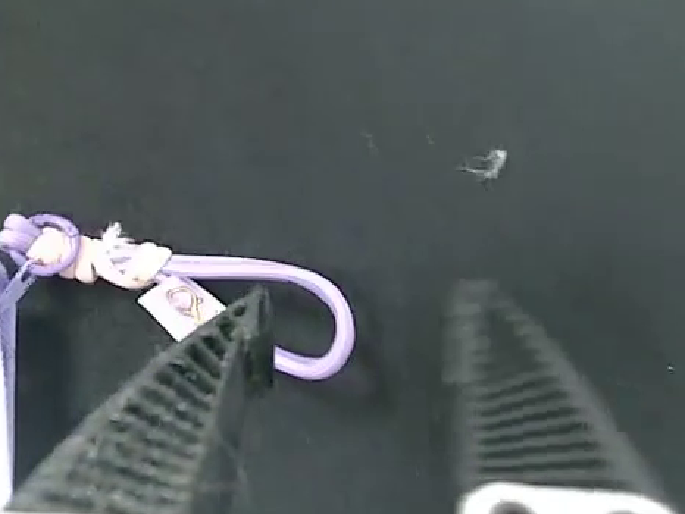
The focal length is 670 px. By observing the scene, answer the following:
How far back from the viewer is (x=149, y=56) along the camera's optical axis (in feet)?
0.96

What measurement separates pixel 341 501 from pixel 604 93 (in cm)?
22.7

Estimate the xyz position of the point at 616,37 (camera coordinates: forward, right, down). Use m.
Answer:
(0.343, 0.142, -0.114)

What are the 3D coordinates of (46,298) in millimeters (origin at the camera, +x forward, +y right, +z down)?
(241, -107, 15)

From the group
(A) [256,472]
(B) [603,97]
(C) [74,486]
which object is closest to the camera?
(C) [74,486]

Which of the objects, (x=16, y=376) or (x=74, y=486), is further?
(x=16, y=376)

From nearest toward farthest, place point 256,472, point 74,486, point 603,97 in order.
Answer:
1. point 74,486
2. point 256,472
3. point 603,97

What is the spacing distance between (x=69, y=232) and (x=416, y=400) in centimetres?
14.1

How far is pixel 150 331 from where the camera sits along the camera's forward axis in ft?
0.79

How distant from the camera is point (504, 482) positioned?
0.09m

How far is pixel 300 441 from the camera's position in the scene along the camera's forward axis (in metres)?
0.23

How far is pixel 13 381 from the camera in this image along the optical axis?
0.23 m

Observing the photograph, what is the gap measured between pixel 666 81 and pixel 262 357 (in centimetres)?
29.5

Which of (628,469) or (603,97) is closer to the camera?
(628,469)

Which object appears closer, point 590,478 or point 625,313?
point 590,478

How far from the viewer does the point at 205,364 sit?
109 mm

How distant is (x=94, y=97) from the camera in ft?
0.91

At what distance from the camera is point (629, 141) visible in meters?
0.31

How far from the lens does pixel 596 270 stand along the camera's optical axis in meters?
0.28

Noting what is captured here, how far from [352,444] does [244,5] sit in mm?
208

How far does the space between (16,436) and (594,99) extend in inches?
11.20

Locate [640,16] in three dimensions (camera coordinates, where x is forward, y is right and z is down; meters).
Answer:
(0.352, 0.158, -0.128)

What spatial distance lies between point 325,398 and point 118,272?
0.09 meters
